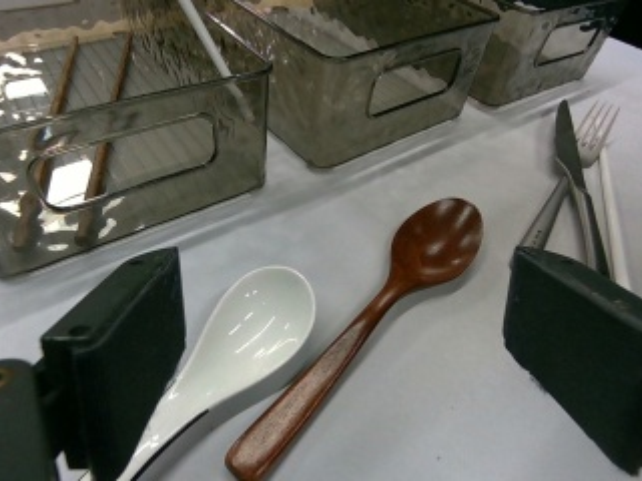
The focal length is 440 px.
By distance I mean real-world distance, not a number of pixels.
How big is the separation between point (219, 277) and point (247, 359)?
55 mm

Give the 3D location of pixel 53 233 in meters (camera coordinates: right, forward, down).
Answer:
(-0.125, 0.197, -0.003)

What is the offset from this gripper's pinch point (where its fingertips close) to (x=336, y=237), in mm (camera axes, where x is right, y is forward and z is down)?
(1, 132, -8)

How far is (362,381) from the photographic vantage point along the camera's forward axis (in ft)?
0.612

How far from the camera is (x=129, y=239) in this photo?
8.91 inches

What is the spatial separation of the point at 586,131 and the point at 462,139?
0.360 feet

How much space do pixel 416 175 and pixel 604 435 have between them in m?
0.234

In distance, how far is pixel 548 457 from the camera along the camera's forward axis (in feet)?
0.569

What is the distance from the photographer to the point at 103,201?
0.202 meters

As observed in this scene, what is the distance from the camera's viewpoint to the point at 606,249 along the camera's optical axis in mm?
263

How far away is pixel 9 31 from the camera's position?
344mm

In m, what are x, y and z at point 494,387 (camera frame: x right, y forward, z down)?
(0.076, 0.191, 0.065)

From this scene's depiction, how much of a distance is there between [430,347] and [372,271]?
0.163 ft

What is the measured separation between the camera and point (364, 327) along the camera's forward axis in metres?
0.195

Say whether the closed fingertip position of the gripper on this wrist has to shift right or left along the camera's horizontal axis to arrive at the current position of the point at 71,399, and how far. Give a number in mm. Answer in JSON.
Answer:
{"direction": "left", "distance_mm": 44}

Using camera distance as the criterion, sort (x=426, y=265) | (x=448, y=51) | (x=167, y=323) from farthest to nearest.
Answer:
(x=448, y=51) → (x=426, y=265) → (x=167, y=323)

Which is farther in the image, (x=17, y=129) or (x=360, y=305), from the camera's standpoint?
(x=360, y=305)

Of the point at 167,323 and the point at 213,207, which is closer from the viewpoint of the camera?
the point at 167,323

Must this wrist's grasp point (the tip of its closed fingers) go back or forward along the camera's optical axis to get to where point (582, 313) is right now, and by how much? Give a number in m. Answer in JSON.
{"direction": "back", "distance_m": 0.038}

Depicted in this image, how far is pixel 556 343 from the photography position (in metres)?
0.081

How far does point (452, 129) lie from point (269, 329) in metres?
0.234

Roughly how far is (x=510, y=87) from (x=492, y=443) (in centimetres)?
28.4

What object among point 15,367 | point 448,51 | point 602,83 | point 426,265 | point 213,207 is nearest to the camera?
point 15,367

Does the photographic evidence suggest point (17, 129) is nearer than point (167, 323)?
No

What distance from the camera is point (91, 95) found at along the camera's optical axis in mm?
316

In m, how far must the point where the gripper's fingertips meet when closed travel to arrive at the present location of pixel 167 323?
0.047

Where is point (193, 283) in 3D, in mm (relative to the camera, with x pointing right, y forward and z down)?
(-63, 212, 21)
